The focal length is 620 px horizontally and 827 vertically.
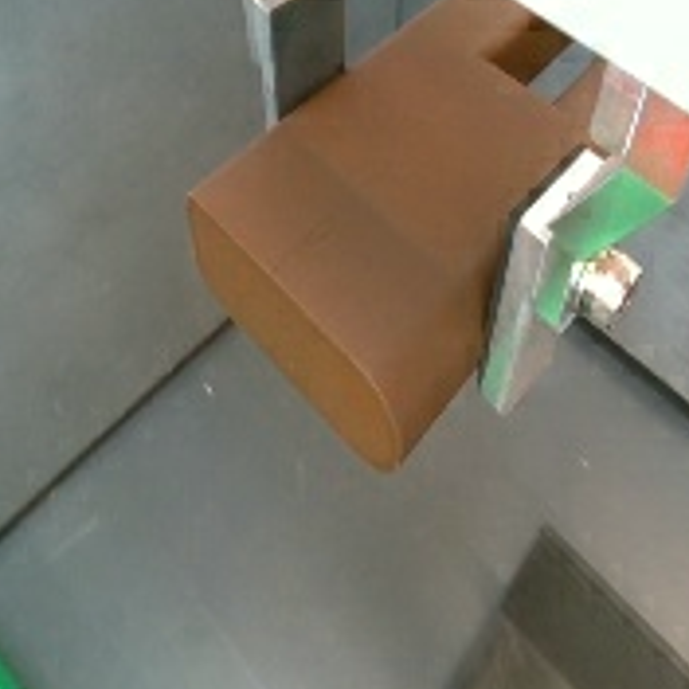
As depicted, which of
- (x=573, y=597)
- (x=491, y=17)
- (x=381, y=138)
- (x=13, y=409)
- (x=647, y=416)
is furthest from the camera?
(x=647, y=416)

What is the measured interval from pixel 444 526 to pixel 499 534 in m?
0.030

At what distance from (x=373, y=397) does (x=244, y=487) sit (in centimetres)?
23.8

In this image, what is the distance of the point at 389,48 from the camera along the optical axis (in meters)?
0.169

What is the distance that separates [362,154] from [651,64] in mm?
83

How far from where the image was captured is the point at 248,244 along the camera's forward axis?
0.131m

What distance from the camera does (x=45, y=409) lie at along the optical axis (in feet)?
1.095

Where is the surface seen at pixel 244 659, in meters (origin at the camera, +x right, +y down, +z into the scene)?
(-0.049, 0.116, 0.297)

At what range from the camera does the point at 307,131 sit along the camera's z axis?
150 millimetres

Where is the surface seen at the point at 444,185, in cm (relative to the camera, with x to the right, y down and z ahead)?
(2.3, -2.7, 14.1)

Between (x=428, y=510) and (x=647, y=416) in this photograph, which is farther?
(x=647, y=416)

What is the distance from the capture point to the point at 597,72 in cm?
16.9

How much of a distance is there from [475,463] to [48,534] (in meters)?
0.235

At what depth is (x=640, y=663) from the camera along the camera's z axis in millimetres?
264

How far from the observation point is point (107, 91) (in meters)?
0.348

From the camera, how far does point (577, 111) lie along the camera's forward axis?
155mm

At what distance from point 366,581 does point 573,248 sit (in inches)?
9.27

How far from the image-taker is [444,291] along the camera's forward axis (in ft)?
0.409

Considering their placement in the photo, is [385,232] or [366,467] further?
[366,467]

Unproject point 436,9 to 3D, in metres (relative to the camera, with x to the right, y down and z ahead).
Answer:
(0.027, -0.073, 0.179)

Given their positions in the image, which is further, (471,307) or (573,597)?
(573,597)

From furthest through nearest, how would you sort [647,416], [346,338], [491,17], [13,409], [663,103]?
[647,416] > [13,409] > [491,17] > [346,338] > [663,103]

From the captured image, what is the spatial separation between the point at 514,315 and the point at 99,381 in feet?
0.943
